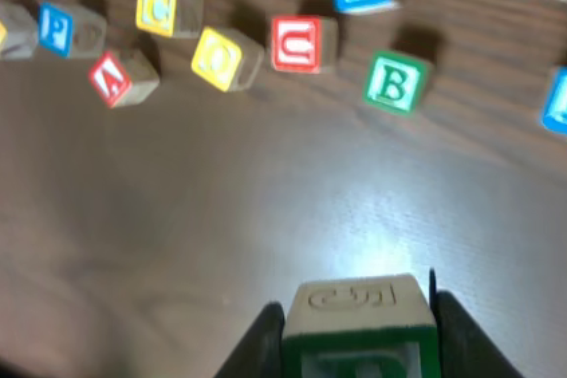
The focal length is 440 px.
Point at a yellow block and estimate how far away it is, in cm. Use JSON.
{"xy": [215, 62], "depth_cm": 27.5}
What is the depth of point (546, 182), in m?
0.259
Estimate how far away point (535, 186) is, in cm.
26.1
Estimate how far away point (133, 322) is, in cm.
41.4
